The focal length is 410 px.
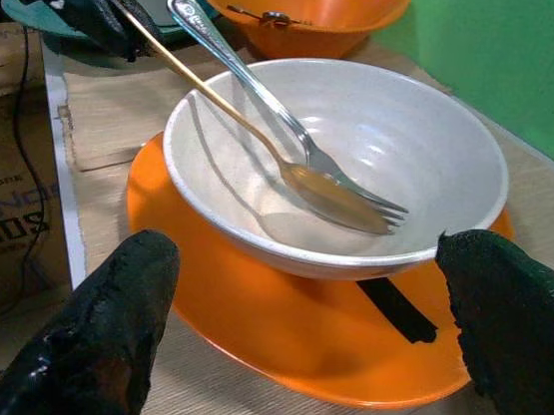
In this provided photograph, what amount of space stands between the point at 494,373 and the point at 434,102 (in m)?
0.185

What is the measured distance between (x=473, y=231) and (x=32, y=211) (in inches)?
36.55

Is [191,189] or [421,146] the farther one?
[421,146]

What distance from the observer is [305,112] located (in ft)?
0.857

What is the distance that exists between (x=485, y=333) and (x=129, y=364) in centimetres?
7.0

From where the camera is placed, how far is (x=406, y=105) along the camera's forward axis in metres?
0.244

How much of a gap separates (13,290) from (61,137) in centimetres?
84.1

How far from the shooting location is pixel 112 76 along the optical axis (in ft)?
1.224

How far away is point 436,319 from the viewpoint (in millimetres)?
201

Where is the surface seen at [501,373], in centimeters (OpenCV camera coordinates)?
(4.4, 3.2, 7.8)

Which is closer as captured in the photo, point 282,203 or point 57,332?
point 57,332

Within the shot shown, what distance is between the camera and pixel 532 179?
30.2 centimetres

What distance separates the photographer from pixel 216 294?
0.668ft

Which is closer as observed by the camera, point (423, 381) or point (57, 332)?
point (57, 332)

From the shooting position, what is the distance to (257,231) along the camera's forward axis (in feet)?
0.724

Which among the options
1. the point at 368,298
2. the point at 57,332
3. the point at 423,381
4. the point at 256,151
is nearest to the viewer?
the point at 57,332

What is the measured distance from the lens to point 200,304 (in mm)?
197

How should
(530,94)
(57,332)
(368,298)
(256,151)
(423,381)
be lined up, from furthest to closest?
(530,94) → (256,151) → (368,298) → (423,381) → (57,332)

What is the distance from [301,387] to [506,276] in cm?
11.2

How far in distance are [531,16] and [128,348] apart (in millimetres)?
360

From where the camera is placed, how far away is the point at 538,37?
0.991ft

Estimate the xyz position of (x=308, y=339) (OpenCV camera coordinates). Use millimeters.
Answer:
(15, 62, 189)

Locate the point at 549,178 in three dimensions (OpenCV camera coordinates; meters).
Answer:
(0.206, -0.022, 0.304)
